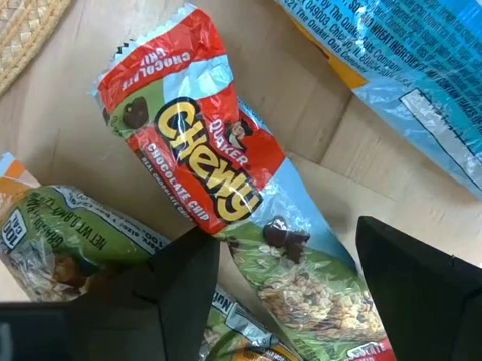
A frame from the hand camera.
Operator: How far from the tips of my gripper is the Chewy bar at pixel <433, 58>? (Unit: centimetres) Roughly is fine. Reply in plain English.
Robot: Looks like 6 cm.
